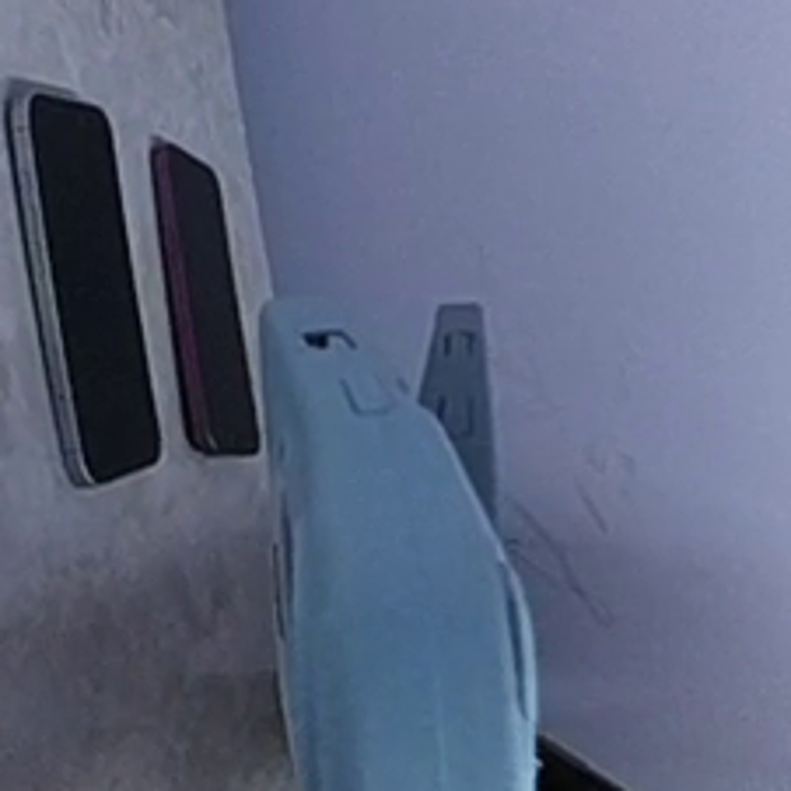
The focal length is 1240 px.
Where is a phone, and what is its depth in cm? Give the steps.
Location: (61, 134)
Opposite edges: (53, 93), (114, 477)
Span in pixels = √((114 − 53)² + (477 − 93)²) = 389 px
Physical span ≈ 14.6 cm
Depth = focal length × physical span / span in pixels = 1240 × 14.6 / 389 = 46.5 cm
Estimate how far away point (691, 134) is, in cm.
74.1
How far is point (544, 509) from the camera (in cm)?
75.4
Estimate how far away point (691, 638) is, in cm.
73.3
